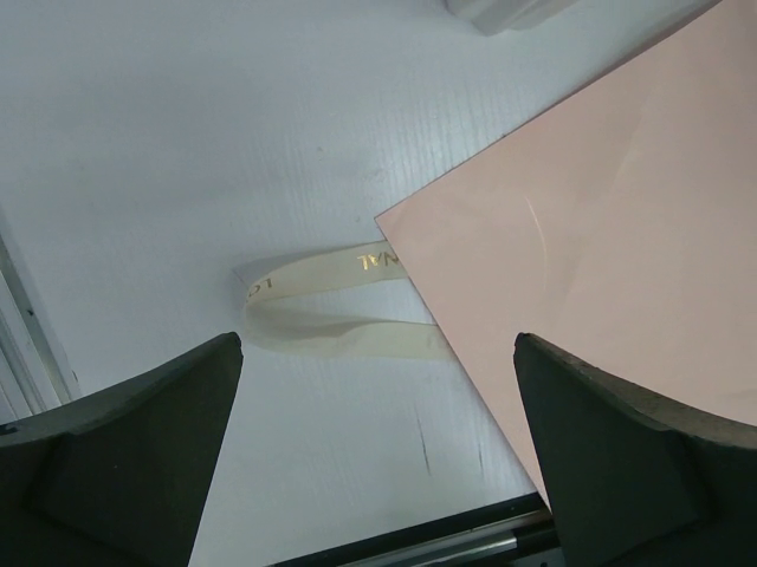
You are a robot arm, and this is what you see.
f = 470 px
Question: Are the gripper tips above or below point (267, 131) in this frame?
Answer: Below

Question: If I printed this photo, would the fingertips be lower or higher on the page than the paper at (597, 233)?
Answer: Lower

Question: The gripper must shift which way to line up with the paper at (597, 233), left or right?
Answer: Right

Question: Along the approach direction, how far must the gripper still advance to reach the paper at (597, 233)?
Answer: Approximately 141 millimetres

